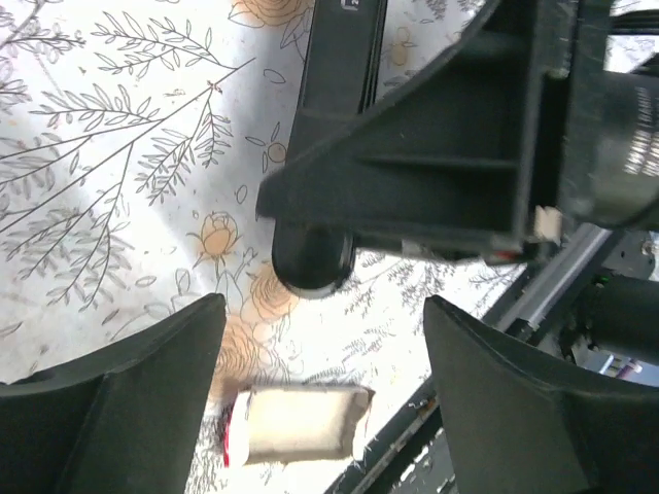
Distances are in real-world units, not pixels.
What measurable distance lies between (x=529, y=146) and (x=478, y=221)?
0.025 metres

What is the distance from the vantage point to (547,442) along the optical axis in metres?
0.066

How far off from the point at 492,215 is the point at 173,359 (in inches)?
3.88

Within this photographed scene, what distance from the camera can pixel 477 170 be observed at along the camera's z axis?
12.0cm

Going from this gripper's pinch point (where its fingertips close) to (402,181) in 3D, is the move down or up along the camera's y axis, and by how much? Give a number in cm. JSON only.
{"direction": "up", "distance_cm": 4.1}

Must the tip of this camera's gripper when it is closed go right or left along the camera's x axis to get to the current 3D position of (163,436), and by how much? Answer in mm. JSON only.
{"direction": "left", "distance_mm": 37}

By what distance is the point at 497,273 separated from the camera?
277 mm

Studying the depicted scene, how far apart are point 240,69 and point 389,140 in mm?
84

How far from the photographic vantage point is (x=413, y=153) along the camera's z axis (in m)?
0.127

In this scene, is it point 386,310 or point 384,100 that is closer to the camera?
point 384,100

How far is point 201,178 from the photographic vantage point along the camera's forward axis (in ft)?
0.556

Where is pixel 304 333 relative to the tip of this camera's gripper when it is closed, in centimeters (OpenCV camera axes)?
(-1.0, 2.3, 5.5)

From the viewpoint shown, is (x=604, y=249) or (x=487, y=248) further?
(x=604, y=249)

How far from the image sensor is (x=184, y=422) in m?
0.111

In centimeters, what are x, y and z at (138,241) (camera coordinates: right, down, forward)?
(-7.8, -0.4, 16.0)

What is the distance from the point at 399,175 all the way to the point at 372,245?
57mm

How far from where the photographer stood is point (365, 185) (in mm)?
129

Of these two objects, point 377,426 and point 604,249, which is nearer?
point 377,426

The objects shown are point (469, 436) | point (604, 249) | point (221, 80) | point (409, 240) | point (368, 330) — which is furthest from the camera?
point (604, 249)

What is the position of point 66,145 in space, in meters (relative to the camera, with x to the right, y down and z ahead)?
(-0.097, -0.039, 0.144)

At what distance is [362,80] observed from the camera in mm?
153

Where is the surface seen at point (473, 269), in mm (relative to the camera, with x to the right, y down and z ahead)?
(93, 11, 264)

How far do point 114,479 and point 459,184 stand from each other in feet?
0.376

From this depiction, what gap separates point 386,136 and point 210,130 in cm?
8.1

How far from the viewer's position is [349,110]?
0.153 m

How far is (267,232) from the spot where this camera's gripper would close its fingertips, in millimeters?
54

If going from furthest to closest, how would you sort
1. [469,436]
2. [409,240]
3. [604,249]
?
[604,249] > [409,240] > [469,436]
